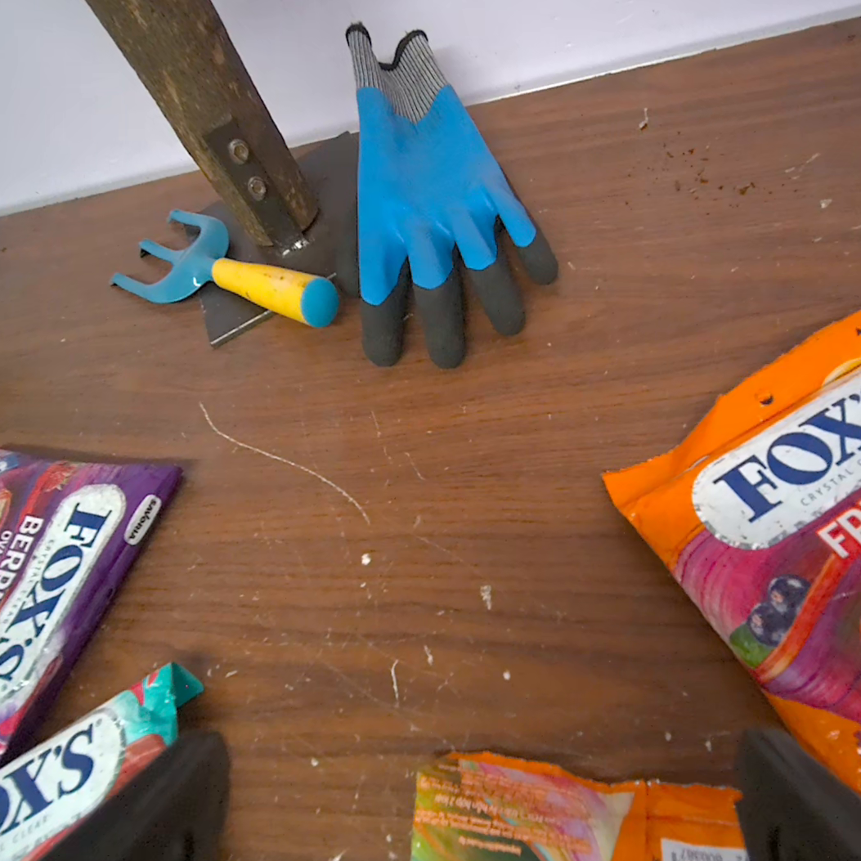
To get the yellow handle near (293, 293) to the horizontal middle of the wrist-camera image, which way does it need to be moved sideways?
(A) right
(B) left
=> (A) right
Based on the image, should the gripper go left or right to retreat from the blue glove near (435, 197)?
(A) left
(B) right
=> (B) right
